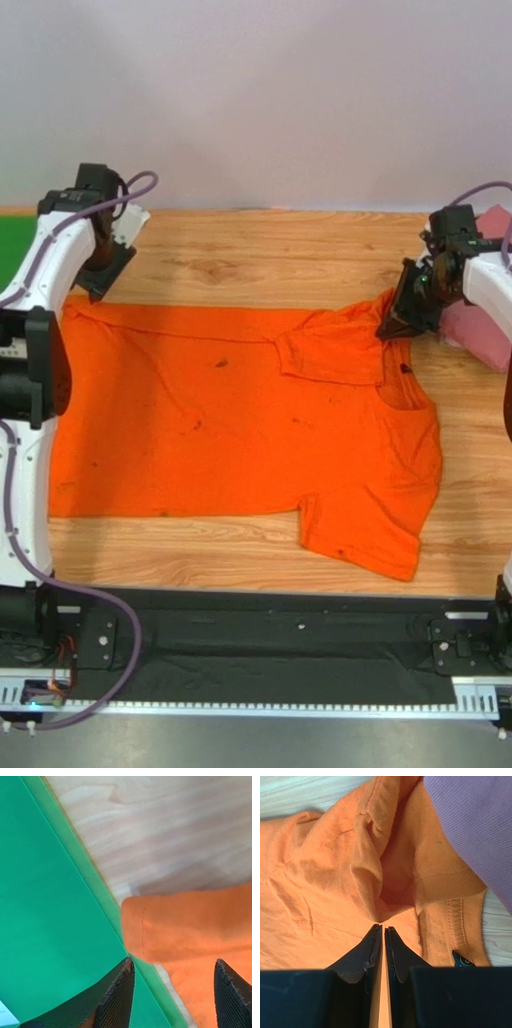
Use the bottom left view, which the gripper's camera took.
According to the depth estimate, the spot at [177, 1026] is 24.3 centimeters from the camera.
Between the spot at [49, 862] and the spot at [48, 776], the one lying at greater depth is the spot at [49, 862].
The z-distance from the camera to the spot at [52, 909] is 23.8 centimeters.
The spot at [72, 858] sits 20.5 centimeters from the camera.
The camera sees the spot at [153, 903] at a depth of 17.9 centimeters.
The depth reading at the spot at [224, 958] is 16.9 centimeters.
